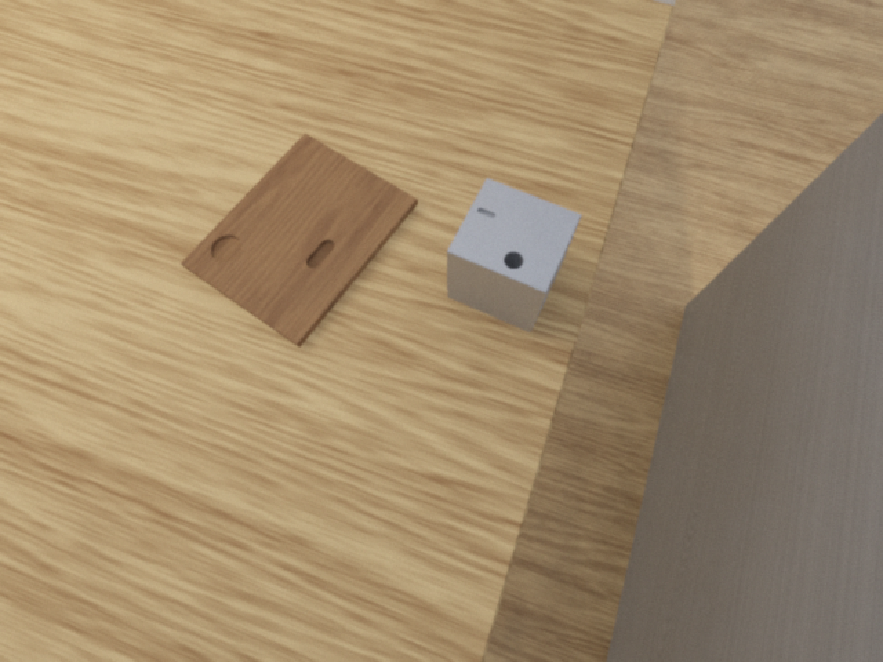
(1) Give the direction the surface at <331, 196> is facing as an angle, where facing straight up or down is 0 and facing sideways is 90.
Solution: 0°
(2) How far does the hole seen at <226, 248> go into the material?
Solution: 0.005 meters
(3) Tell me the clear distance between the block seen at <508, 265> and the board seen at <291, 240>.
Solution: 0.063 meters
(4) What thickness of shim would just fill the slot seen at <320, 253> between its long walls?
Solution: 0.012 meters
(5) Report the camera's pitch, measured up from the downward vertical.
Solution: 21°
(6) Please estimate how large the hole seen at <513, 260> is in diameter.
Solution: 0.014 meters
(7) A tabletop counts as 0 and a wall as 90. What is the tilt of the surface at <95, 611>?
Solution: 0°
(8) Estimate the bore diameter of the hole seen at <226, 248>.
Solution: 0.026 meters
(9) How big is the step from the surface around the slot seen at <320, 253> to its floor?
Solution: 0.006 meters
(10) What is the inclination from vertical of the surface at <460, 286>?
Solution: 0°
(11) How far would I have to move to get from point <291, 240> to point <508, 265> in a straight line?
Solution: 0.192 meters
